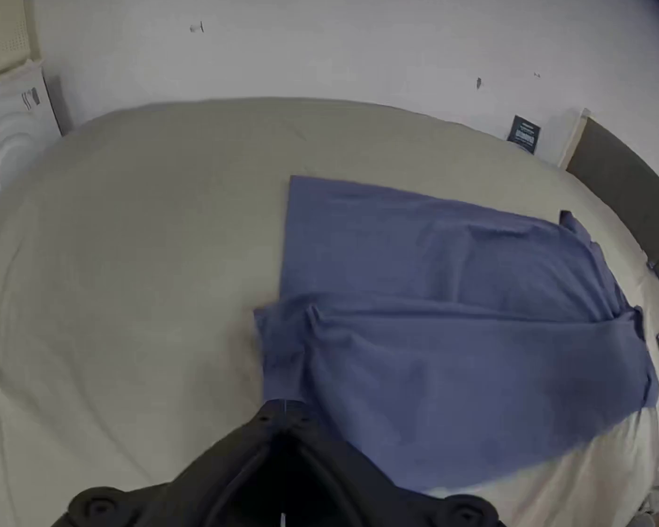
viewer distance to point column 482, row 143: 67.5 cm
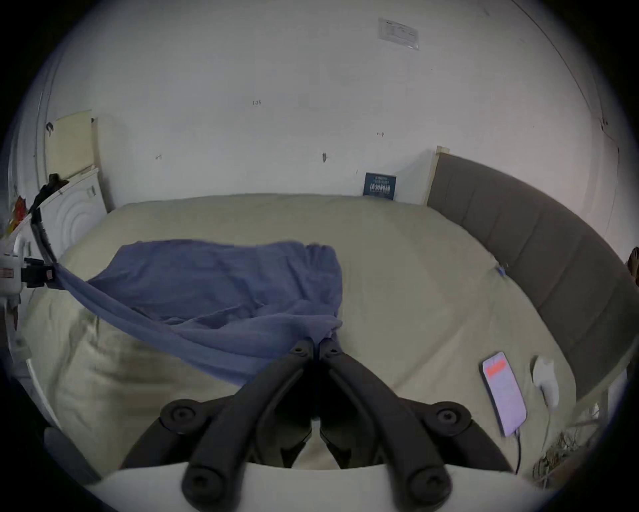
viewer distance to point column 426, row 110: 69.0 cm
